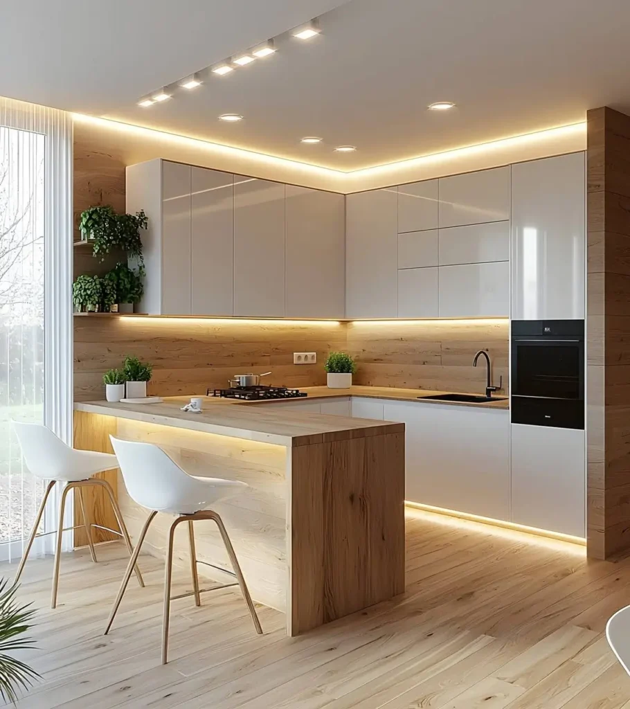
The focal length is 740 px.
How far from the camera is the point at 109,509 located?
4.63 metres

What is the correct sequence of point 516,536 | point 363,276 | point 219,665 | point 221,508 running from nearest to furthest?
1. point 219,665
2. point 221,508
3. point 516,536
4. point 363,276

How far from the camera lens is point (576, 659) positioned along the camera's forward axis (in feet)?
9.59

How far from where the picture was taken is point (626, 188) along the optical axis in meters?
4.45

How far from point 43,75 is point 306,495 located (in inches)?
98.5

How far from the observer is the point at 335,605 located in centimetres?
334

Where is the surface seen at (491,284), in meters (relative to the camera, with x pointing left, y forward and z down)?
(-1.18, 4.91, -0.46)

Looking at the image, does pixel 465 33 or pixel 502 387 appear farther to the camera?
pixel 502 387

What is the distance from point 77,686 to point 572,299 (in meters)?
3.35

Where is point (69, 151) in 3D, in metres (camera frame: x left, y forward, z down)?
(1.49, 4.46, -1.23)

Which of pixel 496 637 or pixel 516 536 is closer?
pixel 496 637

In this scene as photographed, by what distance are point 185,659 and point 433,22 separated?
2826 millimetres

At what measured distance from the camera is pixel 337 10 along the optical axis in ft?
9.93

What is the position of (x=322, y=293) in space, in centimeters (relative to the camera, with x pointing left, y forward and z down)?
(-6, 572, -48)

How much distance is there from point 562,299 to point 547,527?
4.62 feet

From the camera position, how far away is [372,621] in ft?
10.9

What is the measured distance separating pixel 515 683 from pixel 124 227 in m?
3.27

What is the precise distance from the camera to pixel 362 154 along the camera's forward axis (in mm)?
5496

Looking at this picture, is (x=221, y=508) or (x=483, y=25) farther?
(x=221, y=508)

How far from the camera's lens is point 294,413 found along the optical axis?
12.6 ft

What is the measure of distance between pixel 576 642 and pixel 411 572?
3.54ft

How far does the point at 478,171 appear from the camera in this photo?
496cm

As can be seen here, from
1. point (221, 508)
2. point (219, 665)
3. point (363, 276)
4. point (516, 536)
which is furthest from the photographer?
point (363, 276)
